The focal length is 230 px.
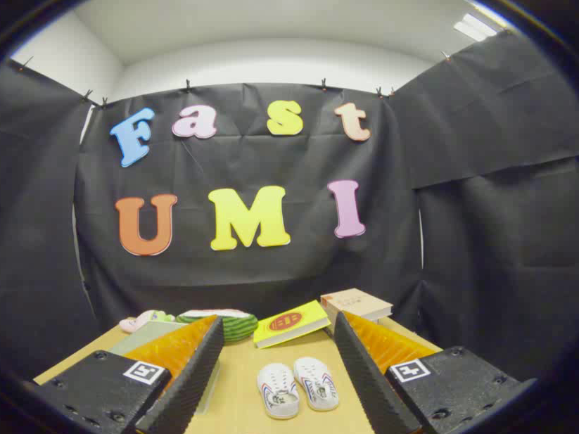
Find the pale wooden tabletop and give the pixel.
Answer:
[236,414]

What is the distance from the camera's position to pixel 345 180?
1.112 metres

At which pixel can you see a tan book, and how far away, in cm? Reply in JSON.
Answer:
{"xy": [357, 304], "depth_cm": 71.2}

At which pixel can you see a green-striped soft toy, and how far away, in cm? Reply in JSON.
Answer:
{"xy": [230, 322], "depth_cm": 67.9}

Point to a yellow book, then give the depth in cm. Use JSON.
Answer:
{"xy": [290, 324], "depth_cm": 68.3}

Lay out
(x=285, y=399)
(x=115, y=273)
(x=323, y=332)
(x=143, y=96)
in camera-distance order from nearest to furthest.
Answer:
(x=285, y=399)
(x=323, y=332)
(x=115, y=273)
(x=143, y=96)

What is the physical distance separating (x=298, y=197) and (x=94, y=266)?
3.751 ft

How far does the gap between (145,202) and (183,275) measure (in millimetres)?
451

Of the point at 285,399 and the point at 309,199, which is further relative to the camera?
the point at 309,199

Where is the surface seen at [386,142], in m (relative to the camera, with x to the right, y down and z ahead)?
(0.547, -0.484, 1.157)

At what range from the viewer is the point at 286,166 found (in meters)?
1.123

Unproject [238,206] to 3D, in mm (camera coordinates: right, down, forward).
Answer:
(-238, -58, 1053)

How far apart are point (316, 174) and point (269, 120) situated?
16.98 inches

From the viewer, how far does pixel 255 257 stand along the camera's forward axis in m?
1.019

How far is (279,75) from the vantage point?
4.108 ft

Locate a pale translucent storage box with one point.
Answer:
(152, 333)

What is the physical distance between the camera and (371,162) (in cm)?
112.7

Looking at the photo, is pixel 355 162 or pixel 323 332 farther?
pixel 355 162

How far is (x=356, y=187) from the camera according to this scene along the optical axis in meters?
1.110

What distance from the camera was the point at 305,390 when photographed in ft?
1.185

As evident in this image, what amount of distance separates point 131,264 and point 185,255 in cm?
29.3

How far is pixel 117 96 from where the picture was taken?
1076 mm
